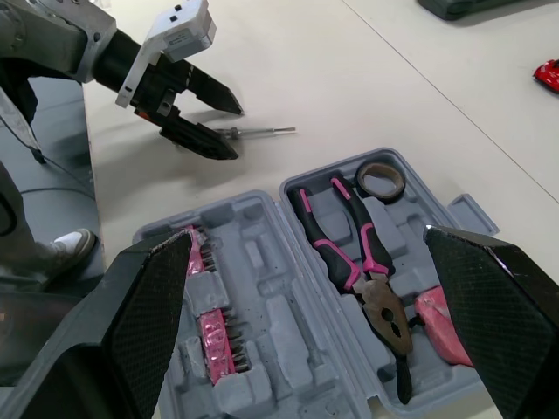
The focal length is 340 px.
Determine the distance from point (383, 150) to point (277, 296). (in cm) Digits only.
16.8

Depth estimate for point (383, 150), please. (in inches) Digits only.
12.5

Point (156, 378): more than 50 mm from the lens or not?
yep

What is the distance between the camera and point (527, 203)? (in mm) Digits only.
299

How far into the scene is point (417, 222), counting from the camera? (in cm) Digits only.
28.6

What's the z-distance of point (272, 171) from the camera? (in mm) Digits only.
338

